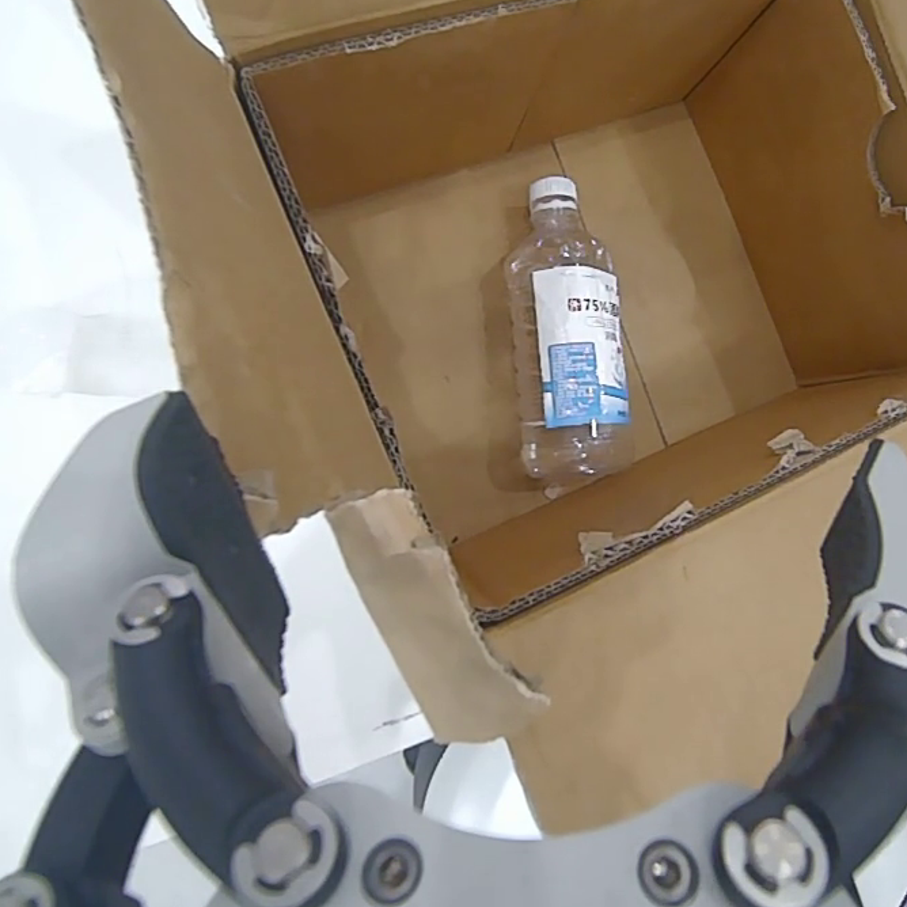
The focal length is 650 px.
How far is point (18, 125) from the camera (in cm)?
35.2
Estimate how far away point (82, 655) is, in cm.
7.9
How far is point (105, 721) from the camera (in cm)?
7.5
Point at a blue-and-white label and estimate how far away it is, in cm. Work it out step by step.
Pixel: (576, 302)
Edges: (574, 266), (587, 422)
Size in the image = sqrt((587 - 574)^2 + (422 - 266)^2) = 157 px
Real size: about 8.9 cm
Depth = focal length * real size / size in the image = 650 * 8.9 / 157 = 36.8 cm
